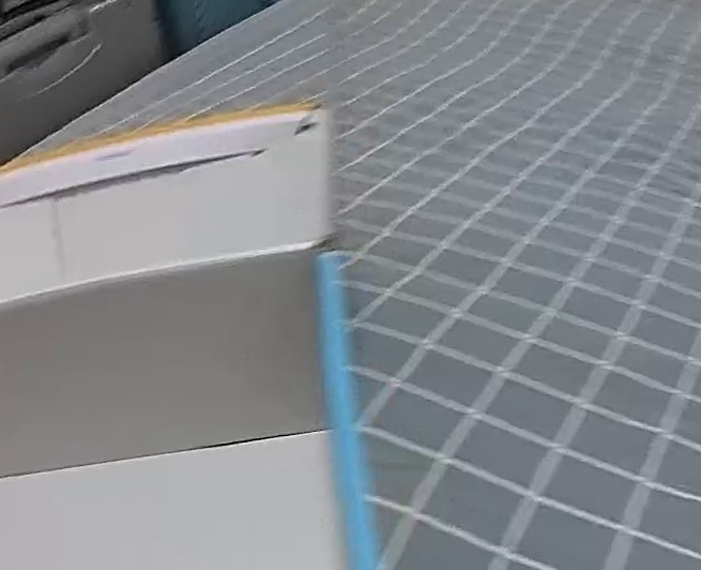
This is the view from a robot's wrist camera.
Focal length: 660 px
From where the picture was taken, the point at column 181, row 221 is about 0.506 m away.
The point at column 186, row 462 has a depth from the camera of 0.345 m.
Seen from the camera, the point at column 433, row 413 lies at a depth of 0.357 m.
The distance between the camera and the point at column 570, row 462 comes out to 0.322 m.
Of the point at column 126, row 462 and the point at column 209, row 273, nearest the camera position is the point at column 209, row 273.
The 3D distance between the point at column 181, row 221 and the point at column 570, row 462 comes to 0.341 m.
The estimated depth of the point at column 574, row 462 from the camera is 0.321 m.
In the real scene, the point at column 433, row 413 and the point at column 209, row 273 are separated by 0.151 m, point to point.
